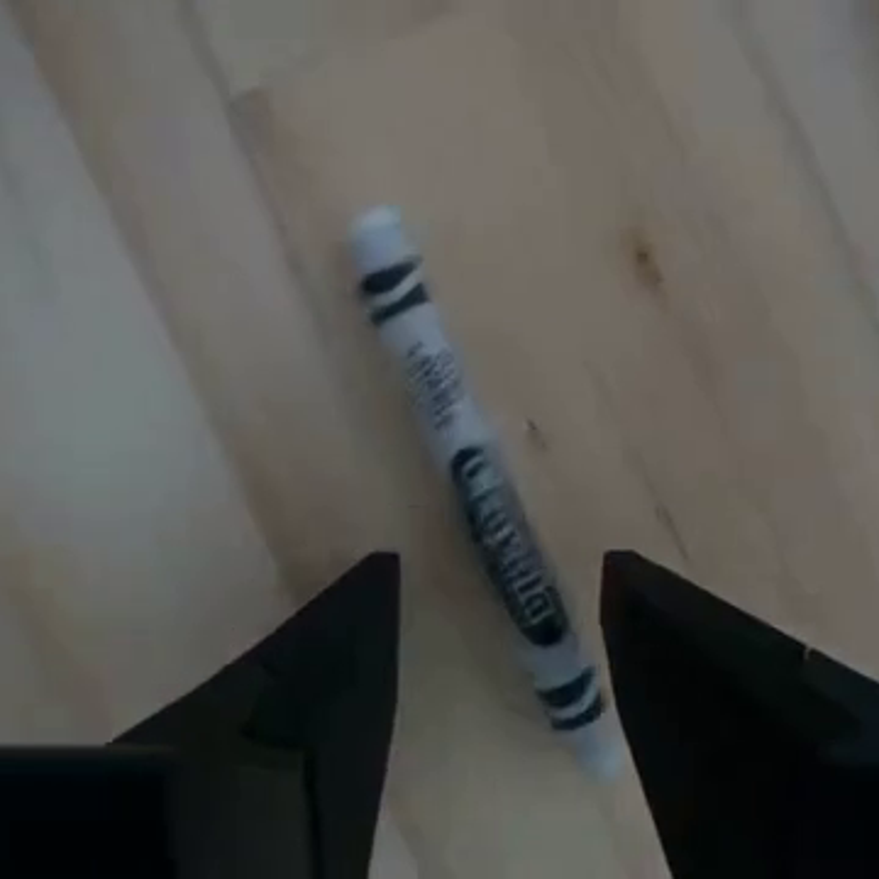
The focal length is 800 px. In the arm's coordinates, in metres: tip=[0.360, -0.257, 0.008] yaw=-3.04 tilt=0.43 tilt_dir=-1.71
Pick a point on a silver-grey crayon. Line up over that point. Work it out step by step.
Silver-grey crayon: at (474, 491)
Where the gripper would land: (500, 574)
Error right in the image ≈ -0.004 m
Error up in the image ≈ 0.011 m
Image right, in the arm's axes = (cos(yaw), sin(yaw)) = (cos(-3.04), sin(-3.04)) = (-0.995, -0.101)
Image up, in the arm's axes = (-sin(yaw), cos(yaw)) = (0.101, -0.995)
Move = error right × image right + error up × image up = -0.004 × (-0.995, -0.101) + 0.011 × (0.101, -0.995) = (0.005, -0.011) m
New position = tip + move = (0.360, -0.257) + (0.005, -0.011) = (0.365, -0.268) m
Distance to move = √(0.005² + (-0.011)²) = 0.012 m
Lined up before the move (within 0.02 m)? 0.012 < 0.02, so yes
